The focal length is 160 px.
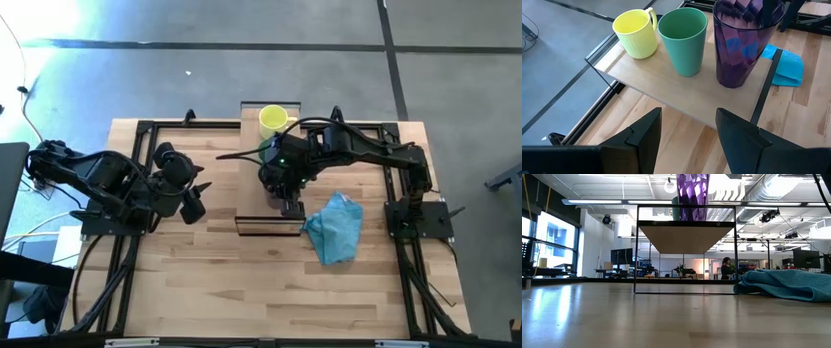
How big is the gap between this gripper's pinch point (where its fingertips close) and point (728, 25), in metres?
0.144

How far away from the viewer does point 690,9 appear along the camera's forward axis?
0.926 feet

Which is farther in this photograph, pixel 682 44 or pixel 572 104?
pixel 572 104

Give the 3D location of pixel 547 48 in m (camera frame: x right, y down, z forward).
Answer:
(-1.874, -0.571, 2.226)

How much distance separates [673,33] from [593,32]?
240.8 centimetres

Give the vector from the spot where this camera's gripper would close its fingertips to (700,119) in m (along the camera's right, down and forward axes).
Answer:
(0.034, 0.041, 0.193)

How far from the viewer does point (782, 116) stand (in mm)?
420

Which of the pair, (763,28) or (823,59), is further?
(823,59)

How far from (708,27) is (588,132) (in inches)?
23.07

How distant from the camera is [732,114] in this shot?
0.094 m

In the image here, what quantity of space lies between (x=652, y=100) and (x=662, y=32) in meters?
0.270

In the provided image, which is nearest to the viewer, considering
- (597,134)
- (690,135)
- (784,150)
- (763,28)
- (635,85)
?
(784,150)

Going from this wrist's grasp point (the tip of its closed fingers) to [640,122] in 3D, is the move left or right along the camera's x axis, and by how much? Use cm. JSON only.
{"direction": "left", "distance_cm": 2.9}

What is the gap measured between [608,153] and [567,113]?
76.00 inches

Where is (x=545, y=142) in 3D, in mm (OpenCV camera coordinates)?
(-1244, 513, 1457)

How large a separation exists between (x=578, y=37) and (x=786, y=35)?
8.397ft

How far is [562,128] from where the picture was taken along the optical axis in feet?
4.960

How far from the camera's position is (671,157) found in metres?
0.411

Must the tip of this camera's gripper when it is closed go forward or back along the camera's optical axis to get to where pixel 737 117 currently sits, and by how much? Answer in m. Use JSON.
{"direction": "back", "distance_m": 0.020}

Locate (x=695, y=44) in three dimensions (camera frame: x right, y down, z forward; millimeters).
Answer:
(29, -73, 262)

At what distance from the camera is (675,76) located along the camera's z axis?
14.20 inches

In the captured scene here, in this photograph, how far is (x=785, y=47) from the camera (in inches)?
21.08

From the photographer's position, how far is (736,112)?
0.297 metres

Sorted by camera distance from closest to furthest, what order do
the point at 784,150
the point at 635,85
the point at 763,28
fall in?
the point at 784,150 → the point at 763,28 → the point at 635,85

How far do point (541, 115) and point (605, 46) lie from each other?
5.794 ft

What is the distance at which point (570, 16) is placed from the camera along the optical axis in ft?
8.499

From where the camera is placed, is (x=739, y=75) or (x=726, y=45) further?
(x=739, y=75)
